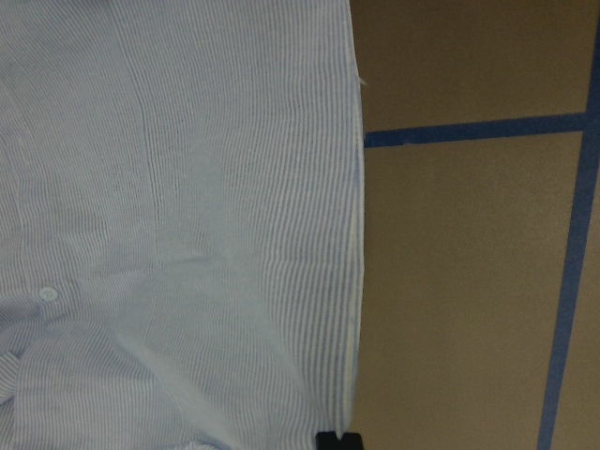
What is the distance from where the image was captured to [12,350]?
0.890 feet

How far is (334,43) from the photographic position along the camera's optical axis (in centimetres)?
22.0

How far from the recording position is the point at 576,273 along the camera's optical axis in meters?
0.266

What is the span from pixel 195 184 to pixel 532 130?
187mm

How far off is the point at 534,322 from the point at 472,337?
0.042 metres

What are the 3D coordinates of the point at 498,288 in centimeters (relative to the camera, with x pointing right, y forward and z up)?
(13.0, 28.7, -4.3)

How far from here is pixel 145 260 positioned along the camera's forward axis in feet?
0.875

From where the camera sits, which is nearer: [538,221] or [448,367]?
[538,221]

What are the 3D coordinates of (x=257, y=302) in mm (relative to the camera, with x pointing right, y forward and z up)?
(-23, 226, -41)

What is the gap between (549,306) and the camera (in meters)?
0.283

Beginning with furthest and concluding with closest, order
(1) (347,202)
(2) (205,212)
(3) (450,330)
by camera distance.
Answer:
(3) (450,330)
(2) (205,212)
(1) (347,202)

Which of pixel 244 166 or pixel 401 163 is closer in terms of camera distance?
pixel 244 166

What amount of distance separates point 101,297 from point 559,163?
0.280 meters

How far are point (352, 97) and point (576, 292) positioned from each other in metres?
0.189

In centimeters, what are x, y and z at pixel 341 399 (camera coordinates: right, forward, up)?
(1.5, 16.4, -6.7)

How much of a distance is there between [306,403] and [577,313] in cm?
20.6

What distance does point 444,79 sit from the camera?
22.9 cm

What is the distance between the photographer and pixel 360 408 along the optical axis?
39.3cm

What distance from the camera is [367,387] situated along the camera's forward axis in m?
0.375

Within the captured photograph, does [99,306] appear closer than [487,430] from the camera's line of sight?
Yes

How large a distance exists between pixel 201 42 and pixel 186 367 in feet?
0.588

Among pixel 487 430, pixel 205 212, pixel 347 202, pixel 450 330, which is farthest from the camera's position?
pixel 487 430

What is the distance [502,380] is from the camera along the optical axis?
327 millimetres
